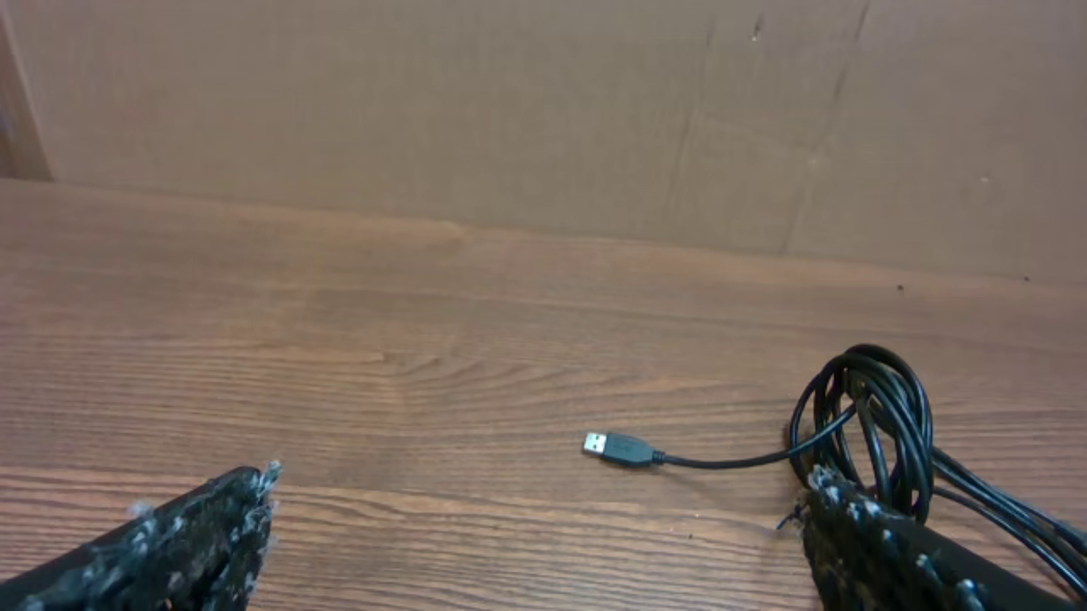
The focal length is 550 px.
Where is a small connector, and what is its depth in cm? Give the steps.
Position in the image: (624, 450)
Edges: (587, 440), (660, 460)
Size in the image = √((660 - 587)² + (460 - 440)²) = 76 px
Real size ≈ 4.5 cm
Distance from the camera = focal length · real size / size in the image = 550 · 4.5 / 76 = 32.6 cm
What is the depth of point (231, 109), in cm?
55.4
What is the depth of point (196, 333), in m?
0.395
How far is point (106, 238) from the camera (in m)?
0.503
